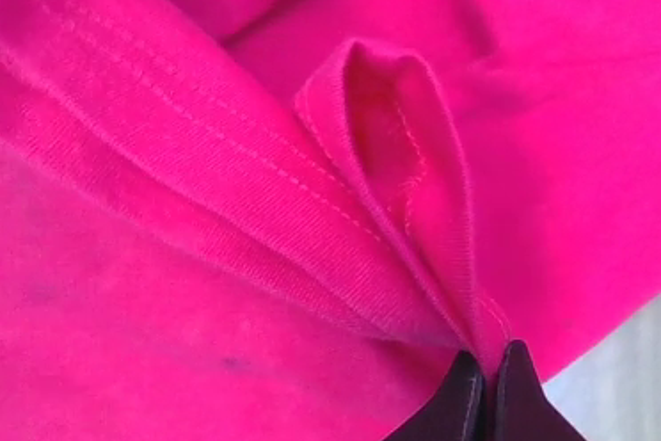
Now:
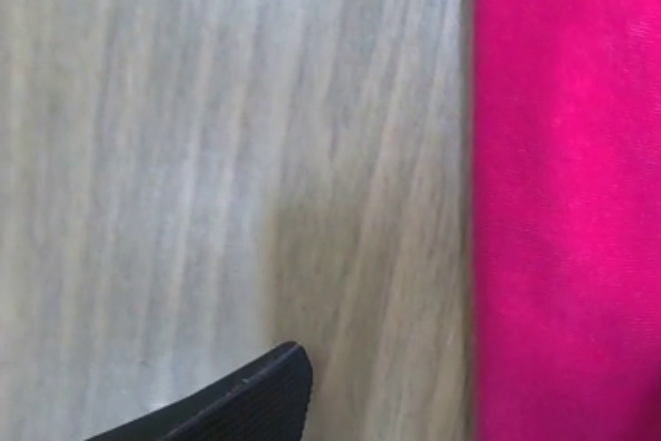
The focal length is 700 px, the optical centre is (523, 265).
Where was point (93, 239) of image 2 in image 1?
out of view
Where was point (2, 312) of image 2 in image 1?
out of view
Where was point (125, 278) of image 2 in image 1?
out of view
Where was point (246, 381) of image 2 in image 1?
on the gripper
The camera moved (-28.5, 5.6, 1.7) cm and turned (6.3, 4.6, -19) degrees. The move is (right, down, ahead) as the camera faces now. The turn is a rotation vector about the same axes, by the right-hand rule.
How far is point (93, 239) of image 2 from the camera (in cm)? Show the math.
Same point in image 1: out of view, so can't triangulate
Depth ≈ 14.4 cm
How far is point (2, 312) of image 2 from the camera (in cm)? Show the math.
Same point in image 1: out of view, so can't triangulate
Depth ≈ 14.3 cm
